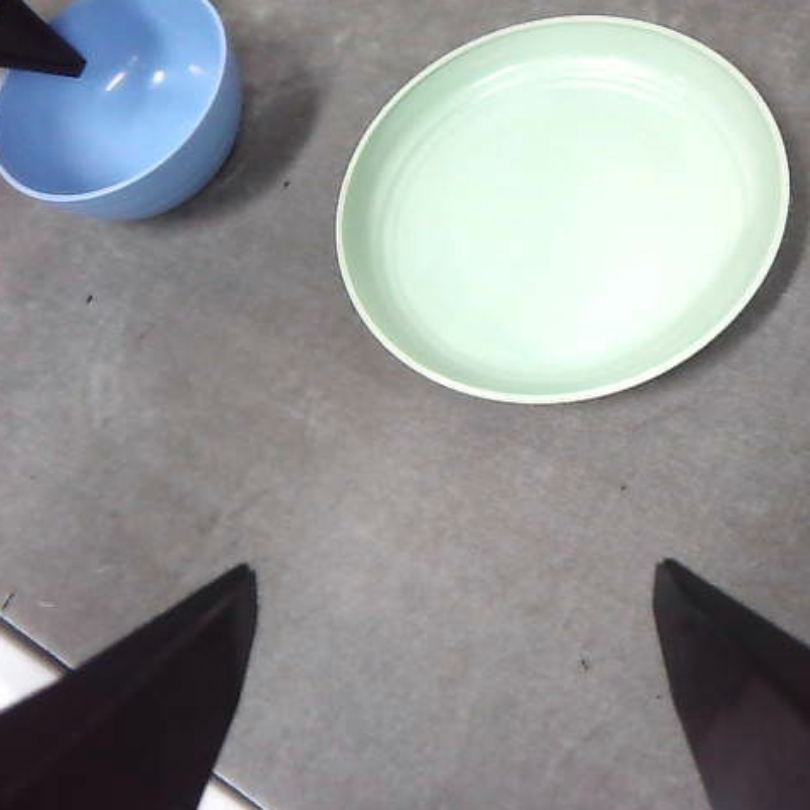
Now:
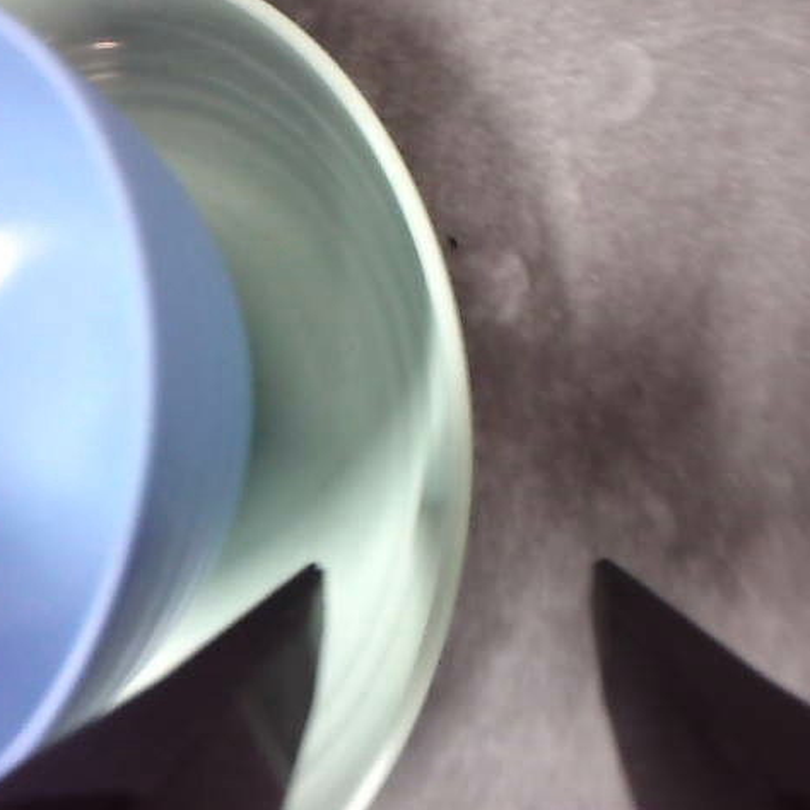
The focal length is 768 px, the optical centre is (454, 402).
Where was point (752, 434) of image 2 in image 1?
out of view
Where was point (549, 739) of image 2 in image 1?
[762, 372]
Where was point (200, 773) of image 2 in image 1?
on the gripper
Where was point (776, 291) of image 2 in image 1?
out of view
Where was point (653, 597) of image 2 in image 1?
on the gripper
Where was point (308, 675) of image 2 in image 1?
on the gripper
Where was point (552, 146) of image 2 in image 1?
out of view
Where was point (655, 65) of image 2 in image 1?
out of view
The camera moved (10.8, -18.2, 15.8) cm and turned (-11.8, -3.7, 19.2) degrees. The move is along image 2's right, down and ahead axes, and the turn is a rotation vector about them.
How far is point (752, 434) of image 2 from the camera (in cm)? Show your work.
Match in image 1: out of view, so can't triangulate
Depth ≈ 13.3 cm
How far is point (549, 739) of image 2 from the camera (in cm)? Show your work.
Match in image 1: (762, 372)
Lens distortion: small
With the camera's turn undone = (762, 372) rotated by (11.8, 3.7, -19.2) degrees = (779, 92)
Disparity in y = 92 - 739 = -647 px
Pixels from centre = 92 - 402 = -310 px
Depth = (focal length · move down - pixels from centre · move ahead) / disparity = (768 · (-18.2) - (-310) · 15.8) / (-647) = (-13977.6 - (-4898)) / (-647) = -9079.6 / (-647) = 14.0 cm
